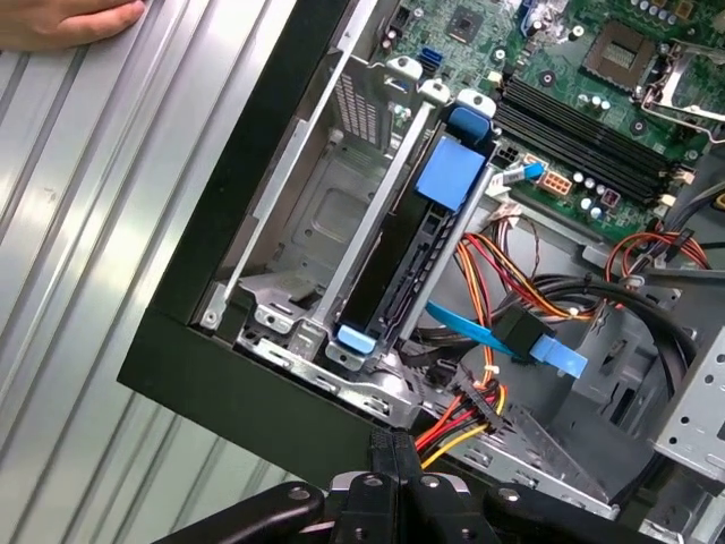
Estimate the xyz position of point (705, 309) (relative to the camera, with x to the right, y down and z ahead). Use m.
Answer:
(0.192, 0.018, 0.249)

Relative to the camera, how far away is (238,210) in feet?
0.589

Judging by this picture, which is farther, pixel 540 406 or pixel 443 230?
pixel 540 406

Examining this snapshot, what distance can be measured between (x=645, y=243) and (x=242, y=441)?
0.305 metres

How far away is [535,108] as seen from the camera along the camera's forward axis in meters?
0.319

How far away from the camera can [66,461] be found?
37.1cm

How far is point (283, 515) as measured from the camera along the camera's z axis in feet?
0.309

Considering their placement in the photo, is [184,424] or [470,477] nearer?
[470,477]

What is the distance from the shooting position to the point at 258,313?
0.646 feet

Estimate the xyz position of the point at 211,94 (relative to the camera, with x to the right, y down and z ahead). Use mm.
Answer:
(-119, -145, 351)

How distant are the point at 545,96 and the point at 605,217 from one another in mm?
98

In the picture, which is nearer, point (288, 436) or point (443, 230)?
point (288, 436)

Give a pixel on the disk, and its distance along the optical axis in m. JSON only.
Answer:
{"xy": [407, 266], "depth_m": 0.199}

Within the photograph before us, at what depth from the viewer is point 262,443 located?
0.608 ft

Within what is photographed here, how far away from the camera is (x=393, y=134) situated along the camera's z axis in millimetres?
288

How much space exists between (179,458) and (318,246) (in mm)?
210

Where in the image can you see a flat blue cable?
(497, 338)

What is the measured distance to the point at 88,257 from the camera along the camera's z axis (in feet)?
1.183

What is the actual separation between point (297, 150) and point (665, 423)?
195 mm
